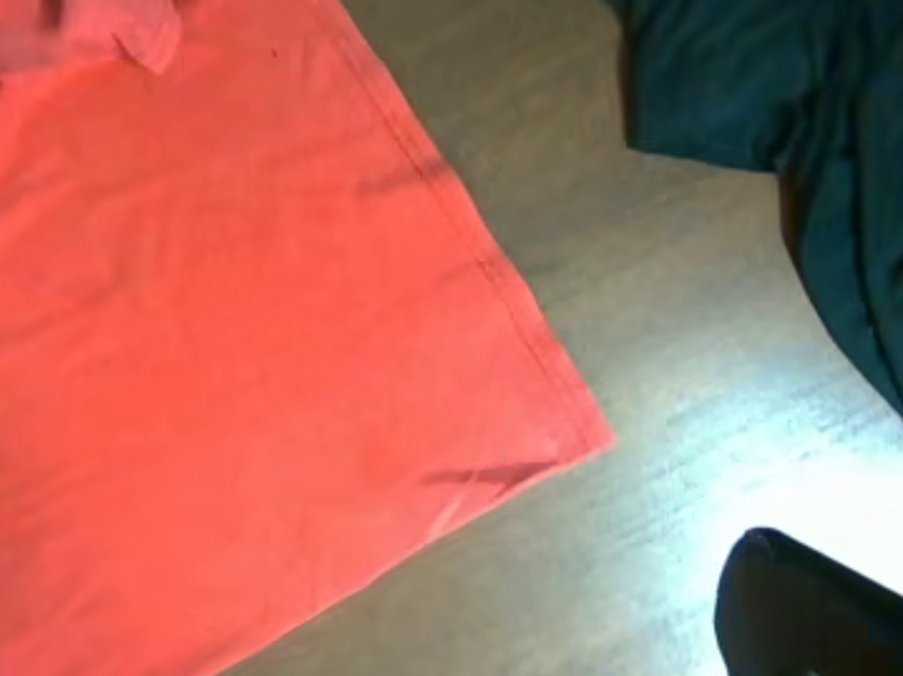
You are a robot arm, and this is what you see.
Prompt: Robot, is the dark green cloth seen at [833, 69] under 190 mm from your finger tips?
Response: No.

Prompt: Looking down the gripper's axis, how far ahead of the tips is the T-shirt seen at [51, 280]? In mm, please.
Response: Roughly 317 mm.

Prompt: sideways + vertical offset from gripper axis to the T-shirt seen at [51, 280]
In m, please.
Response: 0.15 m to the left and 0.11 m down.

